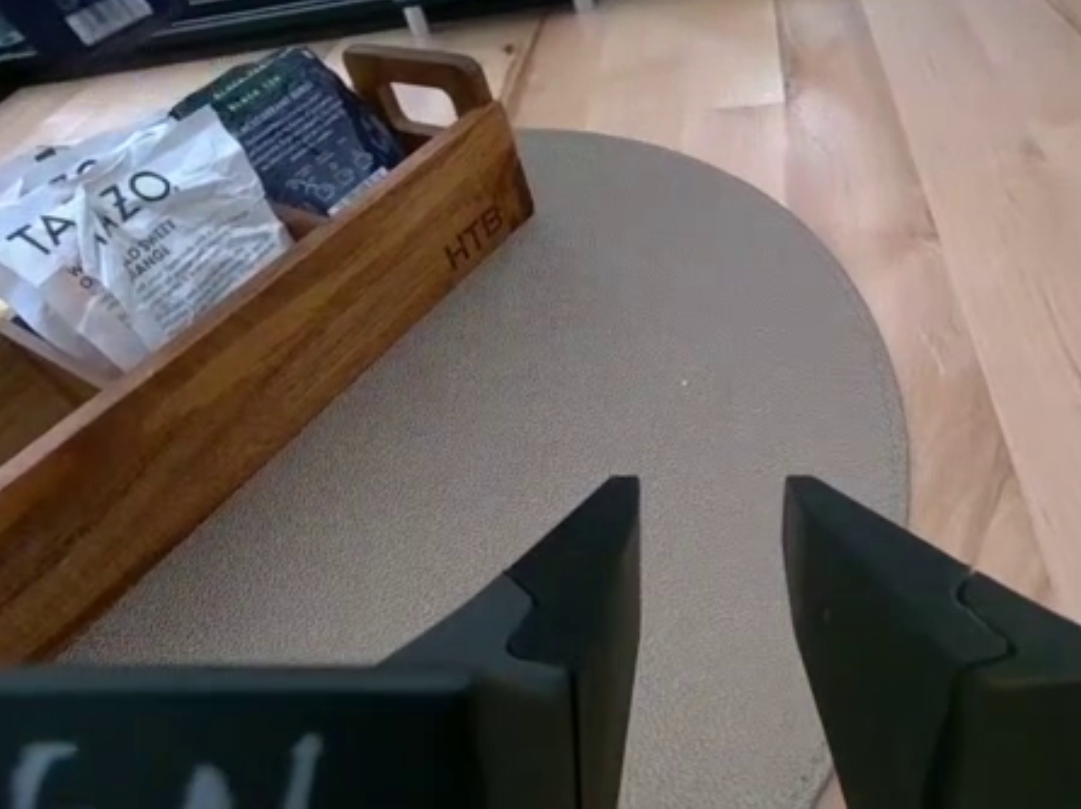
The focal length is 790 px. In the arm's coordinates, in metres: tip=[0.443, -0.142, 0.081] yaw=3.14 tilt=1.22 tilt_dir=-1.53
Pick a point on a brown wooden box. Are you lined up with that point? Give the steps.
Brown wooden box: at (47, 473)
Where the gripper would land if lowered straight down: (743, 763)
Offset right in the picture ≈ -0.163 m
Offset up in the picture ≈ 0.060 m
Picture right, in the arm's axes = (cos(yaw), sin(yaw)) = (cos(3.14), sin(3.14)) = (-1.000, 0.002)
Picture up, in the arm's axes = (-sin(yaw), cos(yaw)) = (-0.002, -1.000)
Move = offset right × picture right + offset up × picture up = -0.163 × (-1.000, 0.002) + 0.060 × (-0.002, -1.000) = (0.163, -0.060) m
New position = tip + move = (0.443, -0.142) + (0.163, -0.060) = (0.606, -0.202) m
Length of the move = √(0.163² + (-0.060)²) = 0.174 m
Lined up (within 0.02 m)? 0.174 ≥ 0.02, so no
